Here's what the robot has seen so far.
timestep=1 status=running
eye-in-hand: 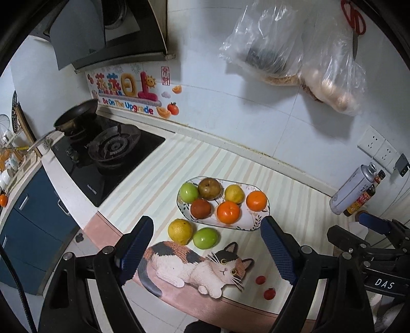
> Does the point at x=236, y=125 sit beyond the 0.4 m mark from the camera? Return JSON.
{"estimate": true}
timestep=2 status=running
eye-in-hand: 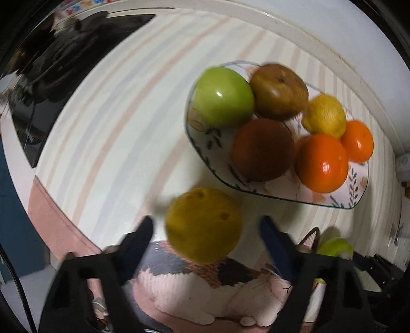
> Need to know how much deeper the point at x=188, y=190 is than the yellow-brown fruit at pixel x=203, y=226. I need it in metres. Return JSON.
{"estimate_m": 0.061}
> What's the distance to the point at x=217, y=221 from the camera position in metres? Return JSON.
{"estimate_m": 0.097}
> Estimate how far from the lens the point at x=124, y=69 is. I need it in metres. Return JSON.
{"estimate_m": 0.177}
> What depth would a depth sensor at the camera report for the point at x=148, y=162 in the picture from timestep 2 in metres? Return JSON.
{"estimate_m": 0.159}
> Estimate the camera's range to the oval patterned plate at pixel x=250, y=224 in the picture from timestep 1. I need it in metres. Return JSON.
{"estimate_m": 0.418}
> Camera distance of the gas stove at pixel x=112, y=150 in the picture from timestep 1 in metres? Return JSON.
{"estimate_m": 0.569}
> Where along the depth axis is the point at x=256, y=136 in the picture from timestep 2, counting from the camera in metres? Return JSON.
{"estimate_m": 0.108}
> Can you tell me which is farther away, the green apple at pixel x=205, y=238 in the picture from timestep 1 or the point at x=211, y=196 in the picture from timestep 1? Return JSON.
{"estimate": "point at x=211, y=196 in the picture from timestep 1"}
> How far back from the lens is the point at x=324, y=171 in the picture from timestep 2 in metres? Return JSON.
{"estimate_m": 0.113}
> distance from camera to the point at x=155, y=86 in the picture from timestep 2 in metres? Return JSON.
{"estimate_m": 0.173}
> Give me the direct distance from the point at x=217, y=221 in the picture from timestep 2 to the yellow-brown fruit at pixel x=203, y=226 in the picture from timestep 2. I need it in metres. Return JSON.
{"estimate_m": 0.010}
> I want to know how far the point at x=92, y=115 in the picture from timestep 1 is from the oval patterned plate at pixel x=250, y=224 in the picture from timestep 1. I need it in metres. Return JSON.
{"estimate_m": 0.912}
